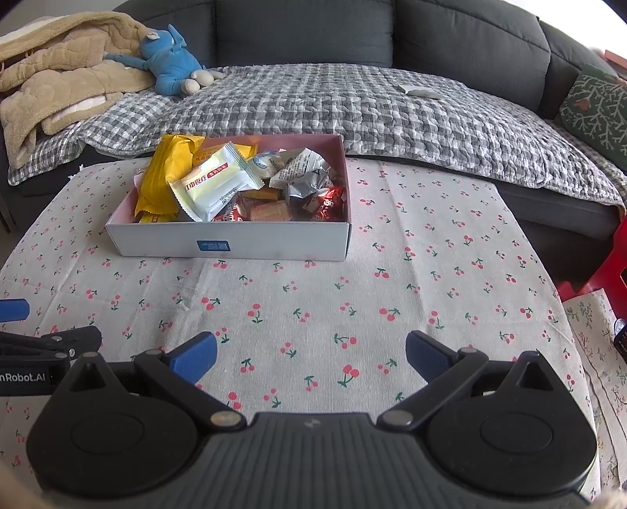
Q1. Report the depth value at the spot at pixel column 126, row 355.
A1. ~20.7 cm

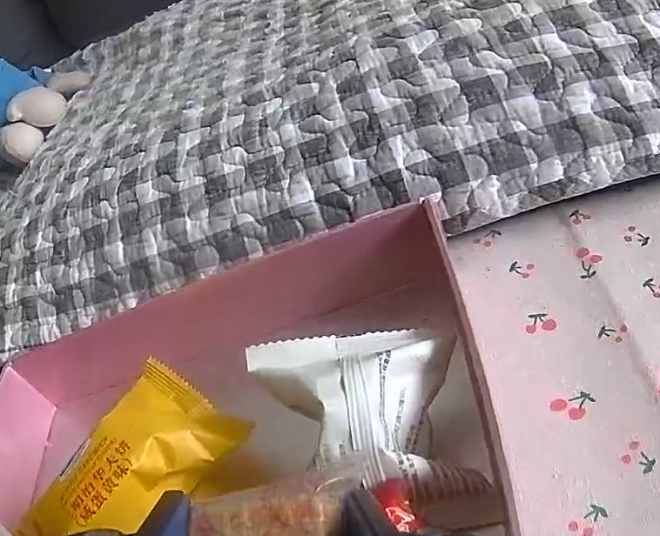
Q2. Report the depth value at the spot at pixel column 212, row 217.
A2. ~35.6 cm

